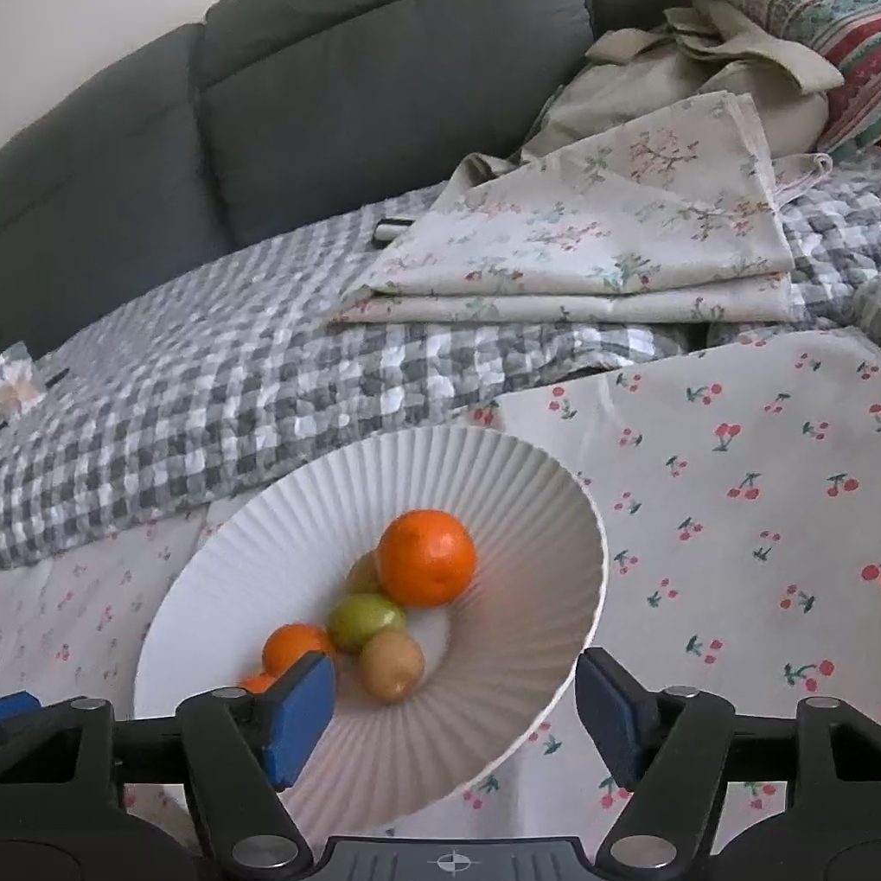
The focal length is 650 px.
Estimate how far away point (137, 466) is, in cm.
43.9
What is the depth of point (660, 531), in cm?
26.7
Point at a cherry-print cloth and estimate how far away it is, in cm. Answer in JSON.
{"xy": [807, 536], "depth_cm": 22.4}
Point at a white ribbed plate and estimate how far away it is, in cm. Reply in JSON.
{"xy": [274, 567], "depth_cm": 31.5}
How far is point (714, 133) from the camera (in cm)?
37.9
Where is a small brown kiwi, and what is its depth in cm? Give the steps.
Pixel: (390, 660)
Edge pixels: (369, 693), (413, 639)
Size in the image = sqrt((413 - 369)^2 + (693 - 639)^2) = 70 px
True size: about 2.8 cm
Distance = focal length * true size / size in the image = 650 * 2.8 / 70 = 26.0 cm
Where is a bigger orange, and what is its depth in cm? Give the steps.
Pixel: (423, 552)
Edge pixels: (375, 558), (475, 558)
Size in the image = 475 - 375 = 100 px
True size: about 4.1 cm
Distance = focal length * true size / size in the image = 650 * 4.1 / 100 = 26.6 cm
